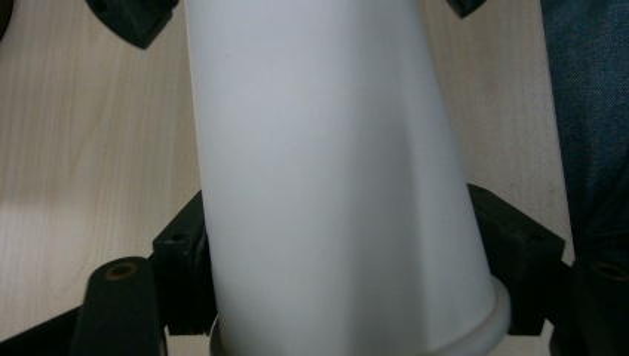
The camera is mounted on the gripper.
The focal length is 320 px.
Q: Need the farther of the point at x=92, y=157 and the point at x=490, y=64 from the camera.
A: point at x=92, y=157
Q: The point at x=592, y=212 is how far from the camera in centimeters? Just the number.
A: 21.0
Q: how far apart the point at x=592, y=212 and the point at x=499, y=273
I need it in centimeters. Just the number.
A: 19.9
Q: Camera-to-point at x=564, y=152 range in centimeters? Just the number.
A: 20.7
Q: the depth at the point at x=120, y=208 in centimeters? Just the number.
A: 18.0
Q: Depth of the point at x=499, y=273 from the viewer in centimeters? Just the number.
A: 7.1
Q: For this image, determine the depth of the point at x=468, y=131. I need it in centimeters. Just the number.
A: 15.0
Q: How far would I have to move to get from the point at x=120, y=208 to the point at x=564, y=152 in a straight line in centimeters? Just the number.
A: 27.4
